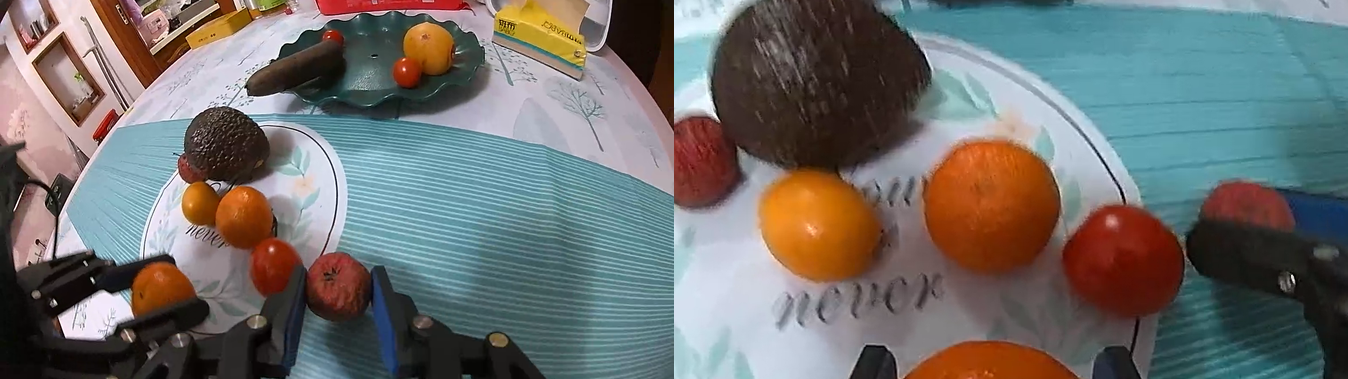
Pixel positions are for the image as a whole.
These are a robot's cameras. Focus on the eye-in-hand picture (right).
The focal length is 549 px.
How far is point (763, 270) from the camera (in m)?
0.16
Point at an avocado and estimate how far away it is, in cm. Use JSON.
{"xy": [817, 78], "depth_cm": 14.8}
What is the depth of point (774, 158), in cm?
15.9
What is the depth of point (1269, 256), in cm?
12.7
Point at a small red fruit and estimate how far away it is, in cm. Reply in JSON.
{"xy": [695, 173], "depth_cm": 15.5}
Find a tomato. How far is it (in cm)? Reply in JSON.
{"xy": [1122, 258], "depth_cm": 15.3}
